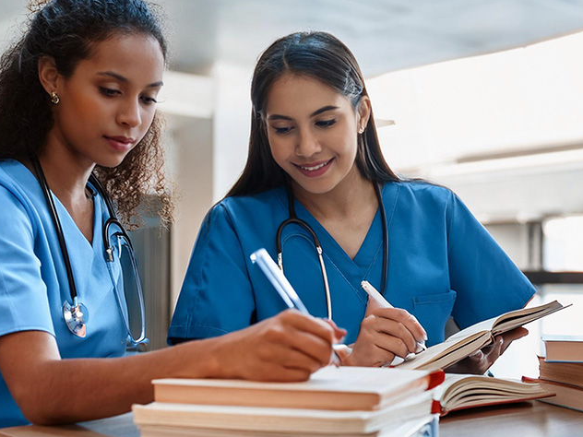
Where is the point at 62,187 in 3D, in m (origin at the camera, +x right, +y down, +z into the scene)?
(-0.34, -0.05, 1.20)

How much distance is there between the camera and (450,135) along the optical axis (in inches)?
294

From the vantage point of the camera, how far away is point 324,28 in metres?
5.31

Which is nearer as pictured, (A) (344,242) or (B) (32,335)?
(B) (32,335)

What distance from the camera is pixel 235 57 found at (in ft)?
19.7

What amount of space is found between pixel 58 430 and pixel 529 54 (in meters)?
5.69

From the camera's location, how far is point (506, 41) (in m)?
5.55

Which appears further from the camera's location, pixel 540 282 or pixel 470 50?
pixel 470 50

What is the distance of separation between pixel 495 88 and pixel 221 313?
556cm

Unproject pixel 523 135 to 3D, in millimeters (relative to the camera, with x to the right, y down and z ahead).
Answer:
(2285, -813, 7951)

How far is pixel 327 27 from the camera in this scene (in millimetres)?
5279

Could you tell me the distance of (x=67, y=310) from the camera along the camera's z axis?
3.48 feet

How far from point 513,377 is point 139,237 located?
18.6 ft

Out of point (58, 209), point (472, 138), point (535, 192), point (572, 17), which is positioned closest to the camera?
point (58, 209)

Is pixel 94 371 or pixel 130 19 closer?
pixel 94 371

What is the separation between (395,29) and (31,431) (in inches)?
186

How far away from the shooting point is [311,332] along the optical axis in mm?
719

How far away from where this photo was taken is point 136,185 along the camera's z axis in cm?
157

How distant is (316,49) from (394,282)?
0.47m

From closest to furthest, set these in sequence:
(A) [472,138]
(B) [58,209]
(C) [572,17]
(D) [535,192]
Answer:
(B) [58,209], (C) [572,17], (A) [472,138], (D) [535,192]

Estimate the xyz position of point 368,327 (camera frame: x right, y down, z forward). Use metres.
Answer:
(0.10, 0.15, 1.10)

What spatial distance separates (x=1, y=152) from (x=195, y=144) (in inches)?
207

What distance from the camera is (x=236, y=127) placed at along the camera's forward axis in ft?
21.0
